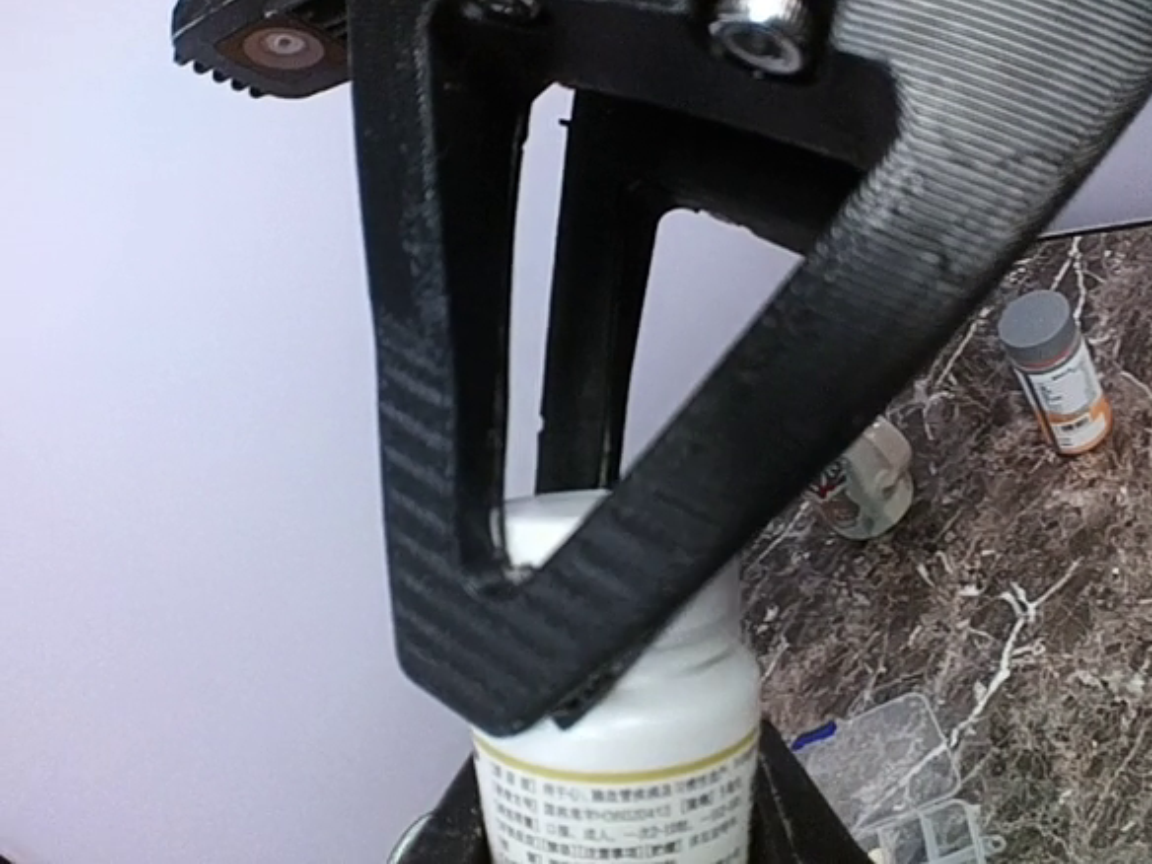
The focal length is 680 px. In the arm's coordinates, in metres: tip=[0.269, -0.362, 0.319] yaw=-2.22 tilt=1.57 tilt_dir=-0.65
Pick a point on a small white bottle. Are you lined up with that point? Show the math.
Small white bottle: pixel (646, 780)
Spot straight below the gripper: below the image
Offset right in the image ~ 0.017 m
Offset up in the image ~ -0.022 m, ignoring height (the point only appears above the landing spot because of the viewpoint)
Image right, in the arm's axes = (cos(yaw), sin(yaw)) = (cos(-2.22), sin(-2.22)) = (-0.605, -0.797)
Image up, in the arm's axes = (-sin(yaw), cos(yaw)) = (0.797, -0.605)
Move = offset right * image right + offset up * image up = 0.017 * (-0.605, -0.797) + (-0.022) * (0.797, -0.605) = (-0.028, 0.000) m
New position = tip + move = (0.269, -0.362) + (-0.028, 0.000) = (0.241, -0.362) m
Distance to move = sqrt((-0.028)**2 + 0.000**2) = 0.028 m
Lined up (within 0.02 m)? 0.028 >= 0.02, so no
